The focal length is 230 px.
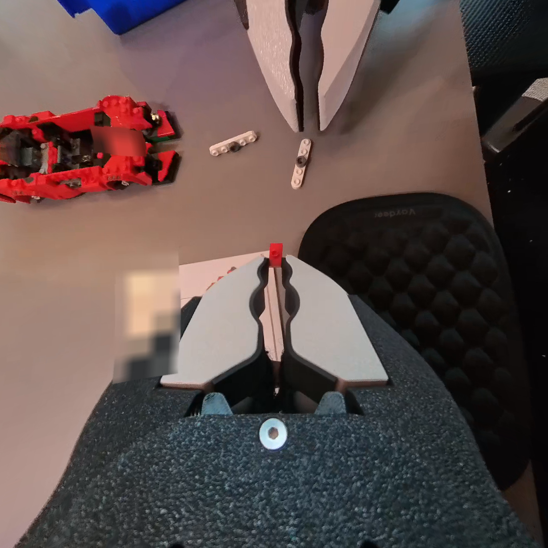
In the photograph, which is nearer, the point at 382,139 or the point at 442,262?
the point at 442,262

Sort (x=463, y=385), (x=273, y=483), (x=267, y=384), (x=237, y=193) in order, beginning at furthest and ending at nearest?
(x=237, y=193) > (x=267, y=384) > (x=463, y=385) > (x=273, y=483)

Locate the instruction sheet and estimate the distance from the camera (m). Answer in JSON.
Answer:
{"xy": [207, 274], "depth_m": 0.182}

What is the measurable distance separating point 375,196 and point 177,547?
188 mm

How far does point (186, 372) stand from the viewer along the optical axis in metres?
0.067

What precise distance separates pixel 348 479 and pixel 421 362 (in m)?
0.041

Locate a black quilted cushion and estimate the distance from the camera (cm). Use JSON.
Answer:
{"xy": [415, 296], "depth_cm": 14.0}

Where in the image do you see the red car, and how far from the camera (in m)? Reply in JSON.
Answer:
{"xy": [83, 157], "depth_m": 0.204}

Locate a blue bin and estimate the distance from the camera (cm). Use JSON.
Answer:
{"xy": [124, 12], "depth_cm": 20.5}

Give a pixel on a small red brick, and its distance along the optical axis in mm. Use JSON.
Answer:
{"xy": [275, 250], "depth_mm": 139}

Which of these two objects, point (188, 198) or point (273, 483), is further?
point (188, 198)

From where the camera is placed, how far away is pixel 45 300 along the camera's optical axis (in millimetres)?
203

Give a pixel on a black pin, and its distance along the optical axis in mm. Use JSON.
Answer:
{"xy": [301, 163], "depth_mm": 177}

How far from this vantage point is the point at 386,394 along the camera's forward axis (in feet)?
0.199

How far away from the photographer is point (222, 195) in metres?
0.188

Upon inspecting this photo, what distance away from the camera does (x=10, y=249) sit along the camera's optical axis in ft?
0.706

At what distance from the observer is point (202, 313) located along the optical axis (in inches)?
3.45

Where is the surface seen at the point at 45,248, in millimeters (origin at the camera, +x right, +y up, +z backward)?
(-208, 24, -209)

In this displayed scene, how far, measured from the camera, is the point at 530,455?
0.123m

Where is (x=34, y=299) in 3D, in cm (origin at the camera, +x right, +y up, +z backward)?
(-21.3, -2.3, -20.5)

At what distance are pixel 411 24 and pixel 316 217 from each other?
16.6 centimetres

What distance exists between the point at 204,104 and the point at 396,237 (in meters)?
0.193

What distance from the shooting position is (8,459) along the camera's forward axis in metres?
0.192
